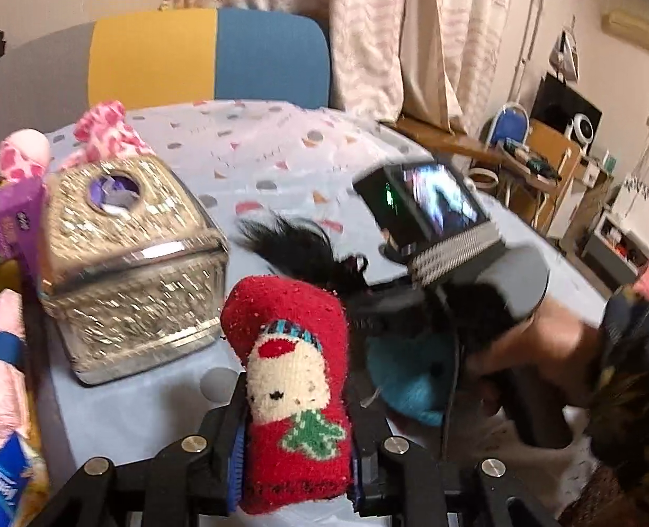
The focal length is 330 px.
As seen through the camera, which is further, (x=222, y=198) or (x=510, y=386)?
(x=222, y=198)

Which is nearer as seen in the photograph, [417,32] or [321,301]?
[321,301]

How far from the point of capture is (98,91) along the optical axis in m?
0.665

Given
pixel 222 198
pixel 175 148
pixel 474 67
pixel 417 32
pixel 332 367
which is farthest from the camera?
pixel 474 67

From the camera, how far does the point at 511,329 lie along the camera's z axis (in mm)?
146

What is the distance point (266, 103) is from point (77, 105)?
22.06 inches

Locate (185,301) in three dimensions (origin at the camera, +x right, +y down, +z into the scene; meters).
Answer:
(-0.086, 0.022, 0.188)

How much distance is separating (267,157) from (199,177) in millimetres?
134

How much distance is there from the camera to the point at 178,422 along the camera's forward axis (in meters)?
0.175

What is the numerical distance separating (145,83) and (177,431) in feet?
3.050

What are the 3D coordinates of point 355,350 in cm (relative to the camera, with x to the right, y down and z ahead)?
(2.6, 7.0, 25.4)

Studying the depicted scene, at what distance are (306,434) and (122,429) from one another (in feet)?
0.542

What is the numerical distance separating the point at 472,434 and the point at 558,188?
1.868m

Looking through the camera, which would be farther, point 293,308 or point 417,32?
point 417,32

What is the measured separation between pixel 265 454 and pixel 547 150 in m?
2.342

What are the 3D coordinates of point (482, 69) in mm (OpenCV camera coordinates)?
(771, -937, 1221)

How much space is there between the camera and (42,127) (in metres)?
0.618

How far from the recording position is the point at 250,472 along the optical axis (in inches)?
2.61

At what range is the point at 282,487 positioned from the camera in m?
0.061

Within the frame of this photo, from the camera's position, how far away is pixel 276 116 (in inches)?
25.65

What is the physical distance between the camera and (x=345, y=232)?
1.355 feet

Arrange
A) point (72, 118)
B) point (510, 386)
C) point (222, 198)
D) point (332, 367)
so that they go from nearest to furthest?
point (332, 367)
point (510, 386)
point (222, 198)
point (72, 118)

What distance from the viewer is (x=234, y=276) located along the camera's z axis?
304 millimetres
